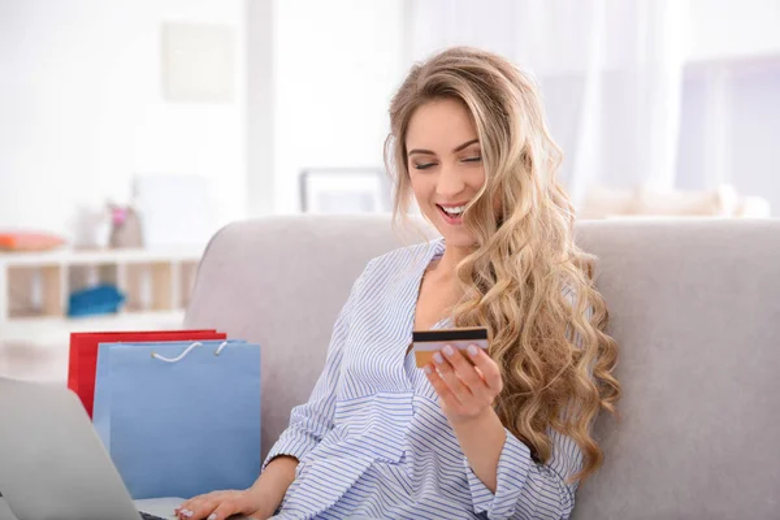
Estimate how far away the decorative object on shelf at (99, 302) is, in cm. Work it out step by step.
Opposite edges: (67, 302), (125, 296)
Real span ≈ 29.1 cm
Span in the image = √((125 - 67)² + (302 - 296)²) = 58 px
Focal length ≈ 1070 px
Depth = focal length · real span / span in the image = 1070 · 29.1 / 58 = 536.8 cm
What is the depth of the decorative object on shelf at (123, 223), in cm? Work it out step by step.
Opposite edges: (125, 205), (125, 248)
Real span ≈ 22.6 cm
Span in the image = 248 - 205 = 43 px
Depth = focal length · real span / span in the image = 1070 · 22.6 / 43 = 562.4 cm
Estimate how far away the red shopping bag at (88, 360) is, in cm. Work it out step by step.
Opposite edges: (87, 413), (225, 332)
Real span ≈ 26.0 cm
Span in the image = √((225 - 87)² + (413 - 332)²) = 160 px
Depth = focal length · real span / span in the image = 1070 · 26.0 / 160 = 173.9 cm
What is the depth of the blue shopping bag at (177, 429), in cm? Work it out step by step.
Opposite edges: (93, 420), (261, 420)
Real span ≈ 26.9 cm
Span in the image = 261 - 93 = 168 px
Depth = focal length · real span / span in the image = 1070 · 26.9 / 168 = 171.3 cm
